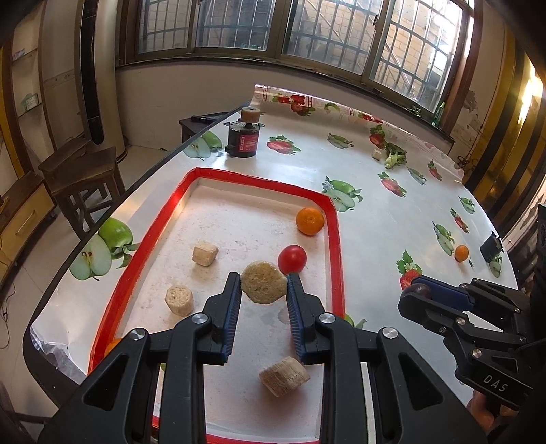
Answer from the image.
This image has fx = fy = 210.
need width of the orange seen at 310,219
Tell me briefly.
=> In reality, the orange seen at 310,219 is 3.6 centimeters wide.
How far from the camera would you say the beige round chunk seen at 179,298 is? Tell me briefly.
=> The depth of the beige round chunk seen at 179,298 is 16.2 centimeters.
